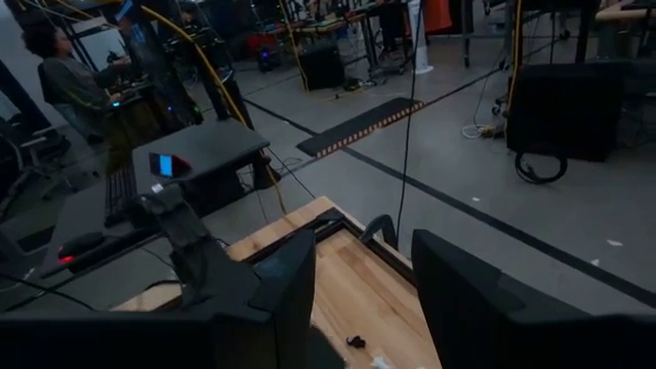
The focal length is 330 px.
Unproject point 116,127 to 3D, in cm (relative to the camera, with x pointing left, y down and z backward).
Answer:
(214.9, -58.7, -333.2)

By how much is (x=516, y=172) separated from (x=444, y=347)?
100.85 inches

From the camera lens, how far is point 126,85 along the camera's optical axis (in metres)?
3.60

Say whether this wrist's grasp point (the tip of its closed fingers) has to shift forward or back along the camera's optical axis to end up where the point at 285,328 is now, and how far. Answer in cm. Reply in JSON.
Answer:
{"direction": "back", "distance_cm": 4.0}

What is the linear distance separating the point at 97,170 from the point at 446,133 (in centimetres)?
386.1

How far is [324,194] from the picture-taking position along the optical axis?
2.70 m

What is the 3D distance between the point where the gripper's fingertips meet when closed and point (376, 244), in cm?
70.5

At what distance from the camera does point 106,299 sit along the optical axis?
2.23 m

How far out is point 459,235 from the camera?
1952 mm

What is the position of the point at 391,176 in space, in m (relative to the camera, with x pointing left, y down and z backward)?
(-0.485, -0.073, -2.668)

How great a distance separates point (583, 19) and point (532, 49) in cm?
135.2

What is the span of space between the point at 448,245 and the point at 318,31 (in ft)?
16.89

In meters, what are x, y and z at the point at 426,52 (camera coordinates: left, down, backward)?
(-1.510, -2.080, -5.199)

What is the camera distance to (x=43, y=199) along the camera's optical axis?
382.7cm

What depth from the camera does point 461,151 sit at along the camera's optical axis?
2729 mm

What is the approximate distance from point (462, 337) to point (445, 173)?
2.59m

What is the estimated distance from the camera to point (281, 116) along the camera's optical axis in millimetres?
4608

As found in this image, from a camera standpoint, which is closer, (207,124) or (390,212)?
(207,124)

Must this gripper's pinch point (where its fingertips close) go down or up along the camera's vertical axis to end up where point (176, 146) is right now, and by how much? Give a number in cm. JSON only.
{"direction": "up", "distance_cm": 18.3}

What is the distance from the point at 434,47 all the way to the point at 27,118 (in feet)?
19.76

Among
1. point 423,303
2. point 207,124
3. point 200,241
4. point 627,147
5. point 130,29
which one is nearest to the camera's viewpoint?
point 423,303

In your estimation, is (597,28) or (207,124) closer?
(207,124)

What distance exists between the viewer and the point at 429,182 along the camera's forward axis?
8.099 ft

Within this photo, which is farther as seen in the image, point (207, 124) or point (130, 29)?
point (207, 124)

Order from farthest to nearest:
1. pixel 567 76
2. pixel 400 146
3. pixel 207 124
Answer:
pixel 400 146 → pixel 567 76 → pixel 207 124

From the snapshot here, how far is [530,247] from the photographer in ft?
5.73

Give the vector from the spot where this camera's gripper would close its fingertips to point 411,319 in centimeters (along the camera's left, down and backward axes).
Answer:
(-14.2, 23.1, -51.5)
